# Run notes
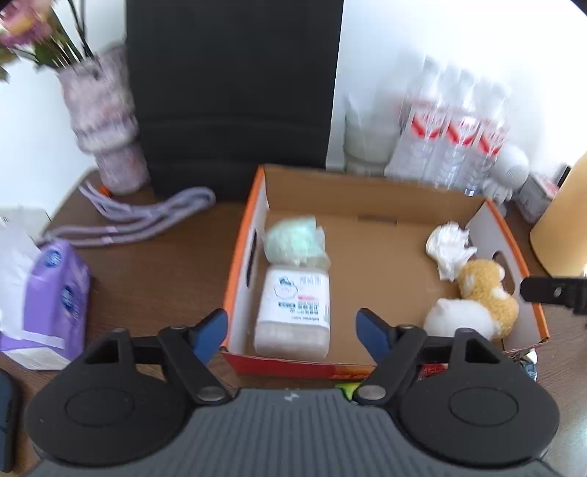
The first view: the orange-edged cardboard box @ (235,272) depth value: 22.7 cm.
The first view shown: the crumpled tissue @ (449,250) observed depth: 31.6 cm.
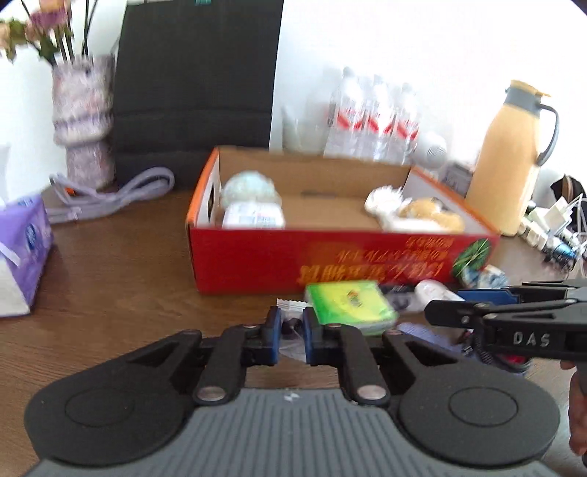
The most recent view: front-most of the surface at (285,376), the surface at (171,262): The surface at (285,376).
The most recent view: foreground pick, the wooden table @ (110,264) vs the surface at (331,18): The wooden table @ (110,264).
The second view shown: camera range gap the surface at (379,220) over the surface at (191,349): 30.4 cm.
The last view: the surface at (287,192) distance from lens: 42.3 cm.
